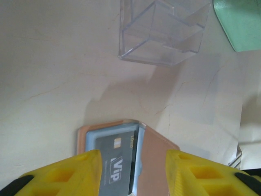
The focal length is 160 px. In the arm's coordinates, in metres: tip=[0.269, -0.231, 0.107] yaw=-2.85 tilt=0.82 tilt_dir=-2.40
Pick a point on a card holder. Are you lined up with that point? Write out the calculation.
Card holder: pixel (157, 160)
Spot straight below the gripper: (70, 125)
Error right in the picture ≈ 0.060 m
Error up in the picture ≈ -0.036 m
Picture right, in the arm's axes = (cos(yaw), sin(yaw)) = (cos(-2.85), sin(-2.85)) = (-0.958, -0.287)
Picture up, in the arm's axes = (-sin(yaw), cos(yaw)) = (0.287, -0.958)
Move = error right × picture right + error up × picture up = 0.060 × (-0.958, -0.287) + (-0.036) × (0.287, -0.958) = (-0.068, 0.017) m
Target = tip + move = (0.269, -0.231) + (-0.068, 0.017) = (0.201, -0.214) m
Distance to move = √((-0.068)² + 0.017²) = 0.070 m
Lined up (within 0.02 m)? 0.070 ≥ 0.02, so no
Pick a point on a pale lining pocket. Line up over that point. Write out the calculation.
Pale lining pocket: pixel (91, 137)
Spot straight below the gripper: (70, 125)
Error right in the picture ≈ 0.014 m
Error up in the picture ≈ -0.010 m
Picture right, in the arm's axes = (cos(yaw), sin(yaw)) = (cos(-2.85), sin(-2.85)) = (-0.958, -0.287)
Picture up, in the arm's axes = (-sin(yaw), cos(yaw)) = (0.287, -0.958)
Move = error right × picture right + error up × picture up = 0.014 × (-0.958, -0.287) + (-0.010) × (0.287, -0.958) = (-0.016, 0.006) m
Target = tip + move = (0.269, -0.231) + (-0.016, 0.006) = (0.253, -0.225) m
Distance to move = √((-0.016)² + 0.006²) = 0.017 m
Already lined up (within 0.02 m)? 0.017 < 0.02, so yes
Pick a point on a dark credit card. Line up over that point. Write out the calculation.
Dark credit card: pixel (116, 164)
Spot straight below the gripper: (70, 125)
Error right in the picture ≈ 0.034 m
Error up in the picture ≈ -0.043 m
Picture right, in the arm's axes = (cos(yaw), sin(yaw)) = (cos(-2.85), sin(-2.85)) = (-0.958, -0.287)
Picture up, in the arm's axes = (-sin(yaw), cos(yaw)) = (0.287, -0.958)
Move = error right × picture right + error up × picture up = 0.034 × (-0.958, -0.287) + (-0.043) × (0.287, -0.958) = (-0.045, 0.031) m
Target = tip + move = (0.269, -0.231) + (-0.045, 0.031) = (0.224, -0.200) m
Distance to move = √((-0.045)² + 0.031²) = 0.055 m
Already lined up (within 0.02 m)? 0.055 ≥ 0.02, so no
